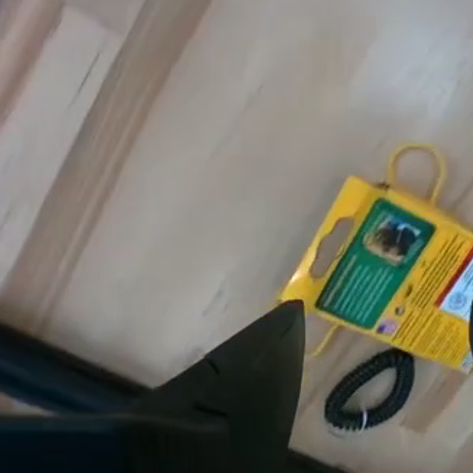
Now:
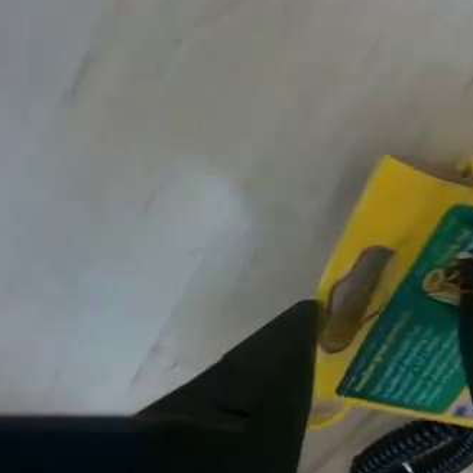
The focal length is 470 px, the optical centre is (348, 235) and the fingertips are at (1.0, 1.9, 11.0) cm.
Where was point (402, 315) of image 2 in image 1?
[352, 257]
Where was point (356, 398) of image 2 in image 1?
[325, 311]
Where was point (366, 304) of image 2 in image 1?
[337, 250]
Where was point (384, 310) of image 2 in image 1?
[344, 253]
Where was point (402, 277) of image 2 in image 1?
[354, 235]
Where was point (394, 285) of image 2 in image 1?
[350, 239]
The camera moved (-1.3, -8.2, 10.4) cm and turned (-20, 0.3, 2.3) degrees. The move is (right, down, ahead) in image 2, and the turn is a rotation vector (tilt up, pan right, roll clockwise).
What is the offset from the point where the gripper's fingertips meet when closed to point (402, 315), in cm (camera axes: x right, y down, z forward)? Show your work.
Same point in image 1: (352, 257)
Lens distortion: small
With the camera's turn undone = (352, 257) rotated by (20, -0.3, -2.3) degrees = (347, 88)
Disparity in y = 88 - 315 = -227 px
Pixels from centre = 88 - 235 = -147 px
Depth = (focal length * move down - pixels from centre * move ahead) / disparity = (470 * (-8.2) - (-147) * 10.4) / (-227) = (-3854 - (-1528.8)) / (-227) = -2325.2 / (-227) = 10.2 cm
Right of the camera = (x - centre x) * depth / focal length = (402 - 348) * 10.2 / 470 = 1.2 cm
Down from the camera = (y - centre y) * depth / focal length = (315 - 235) * 10.2 / 470 = 1.7 cm
From the fingertips = (right, down, depth) - fingertips = (1.2, 1.7, 10.2) - (1.0, 1.9, 11.0) = (0.2, -0.2, -0.8) cm
Is that point where the fingertips would close? yes
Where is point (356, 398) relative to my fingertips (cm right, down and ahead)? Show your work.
Same point in image 1: (325, 311)
Lens distortion: small
With the camera's turn undone = (325, 311) rotated by (20, -0.3, -2.3) degrees = (322, 146)
Disparity in y = 146 - 398 = -252 px
Pixels from centre = 146 - 235 = -89 px
Depth = (focal length * move down - pixels from centre * move ahead) / disparity = (470 * (-8.2) - (-89) * 10.4) / (-252) = (-3854 - (-925.6)) / (-252) = -2928.4 / (-252) = 11.6 cm
Right of the camera = (x - centre x) * depth / focal length = (356 - 348) * 11.6 / 470 = 0.2 cm
Down from the camera = (y - centre y) * depth / focal length = (398 - 235) * 11.6 / 470 = 4.0 cm
From the fingertips = (right, down, depth) - fingertips = (0.2, 4.0, 11.6) - (1.0, 1.9, 11.0) = (-0.8, 2.1, 0.6) cm
Is that point where the fingertips would close? no
